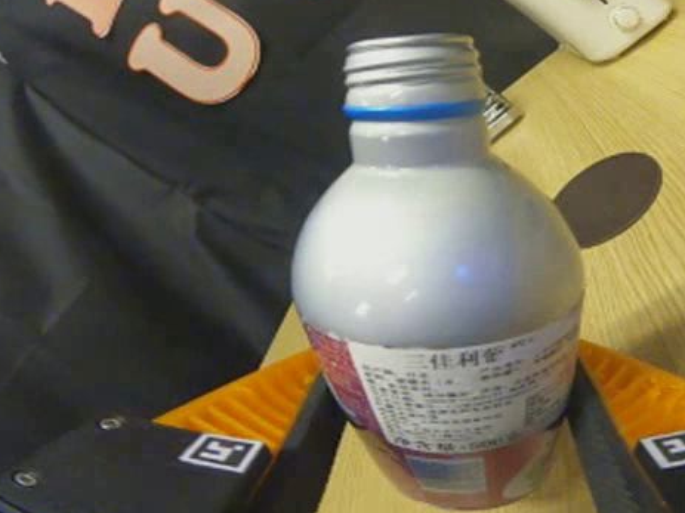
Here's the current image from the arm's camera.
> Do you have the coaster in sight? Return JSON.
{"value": true}
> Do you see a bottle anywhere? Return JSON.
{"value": true}
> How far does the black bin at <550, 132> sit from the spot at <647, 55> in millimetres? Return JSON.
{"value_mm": null}
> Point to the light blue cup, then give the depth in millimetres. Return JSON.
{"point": null, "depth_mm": null}
